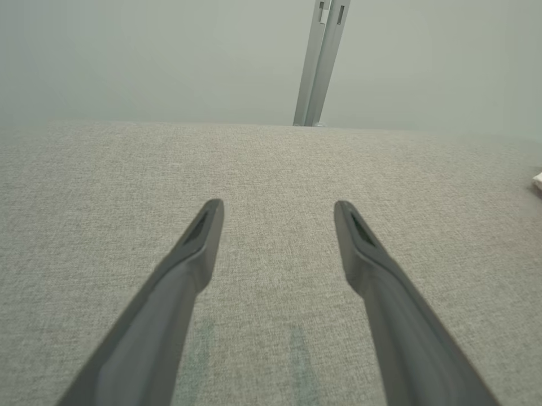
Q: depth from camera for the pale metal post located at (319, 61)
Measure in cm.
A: 60.7
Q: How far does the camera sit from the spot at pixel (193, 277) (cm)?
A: 7.8
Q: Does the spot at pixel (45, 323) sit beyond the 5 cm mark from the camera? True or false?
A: true
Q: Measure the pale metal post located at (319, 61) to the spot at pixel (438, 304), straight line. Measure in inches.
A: 22.9
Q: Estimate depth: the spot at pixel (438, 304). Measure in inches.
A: 6.7
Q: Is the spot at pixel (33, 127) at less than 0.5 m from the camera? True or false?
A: true
